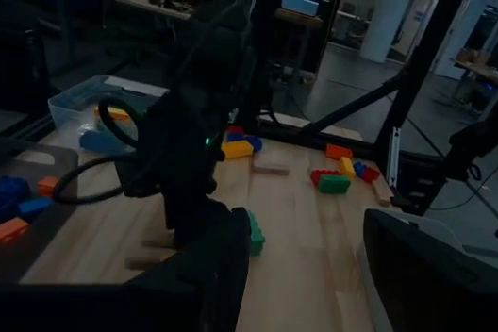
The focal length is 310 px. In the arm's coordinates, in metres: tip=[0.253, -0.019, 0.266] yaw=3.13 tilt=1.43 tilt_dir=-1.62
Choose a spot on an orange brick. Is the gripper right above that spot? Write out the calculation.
Orange brick: pixel (11, 229)
Where the gripper would land: below the image
Error right in the image: about -0.272 m
Error up in the image: about 0.182 m
Image right, in the arm's axes = (cos(yaw), sin(yaw)) = (cos(3.13), sin(3.13)) = (-1.000, 0.012)
Image up, in the arm's axes = (-sin(yaw), cos(yaw)) = (-0.012, -1.000)
Move = error right * image right + error up * image up = -0.272 * (-1.000, 0.012) + 0.182 * (-0.012, -1.000) = (0.270, -0.185) m
New position = tip + move = (0.253, -0.019) + (0.270, -0.185) = (0.523, -0.204) m
Distance to move = sqrt(0.270^2 + (-0.185)^2) = 0.327 m
Lined up (within 0.02 m)? 0.327 >= 0.02, so no
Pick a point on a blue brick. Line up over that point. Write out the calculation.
Blue brick: pixel (30, 207)
Where the gripper would land: below the image
Error right in the image: about -0.279 m
Error up in the image: about 0.219 m
Image right, in the arm's axes = (cos(yaw), sin(yaw)) = (cos(3.13), sin(3.13)) = (-1.000, 0.012)
Image up, in the arm's axes = (-sin(yaw), cos(yaw)) = (-0.012, -1.000)
Move = error right * image right + error up * image up = -0.279 * (-1.000, 0.012) + 0.219 * (-0.012, -1.000) = (0.276, -0.222) m
New position = tip + move = (0.253, -0.019) + (0.276, -0.222) = (0.529, -0.241) m
Distance to move = sqrt(0.276^2 + (-0.222)^2) = 0.354 m
Lined up before the move (within 0.02 m)? 0.354 >= 0.02, so no
